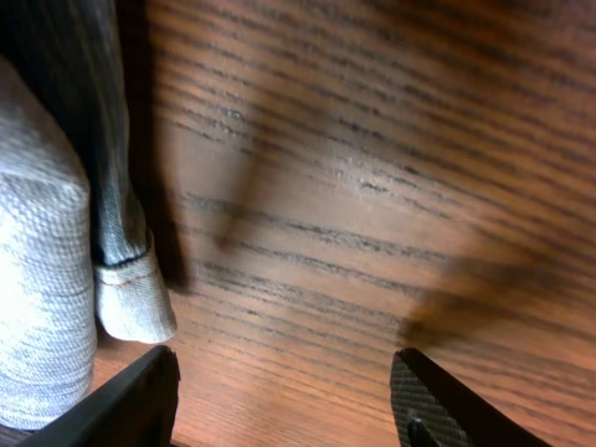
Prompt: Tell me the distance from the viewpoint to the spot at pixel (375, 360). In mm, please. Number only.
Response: 108

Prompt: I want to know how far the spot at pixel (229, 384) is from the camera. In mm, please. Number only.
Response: 143

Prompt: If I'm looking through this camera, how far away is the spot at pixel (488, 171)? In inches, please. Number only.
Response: 2.5

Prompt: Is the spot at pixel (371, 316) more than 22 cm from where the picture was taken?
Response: no

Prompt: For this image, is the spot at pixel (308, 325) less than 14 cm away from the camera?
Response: yes

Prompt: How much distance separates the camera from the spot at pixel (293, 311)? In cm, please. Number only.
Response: 10.2

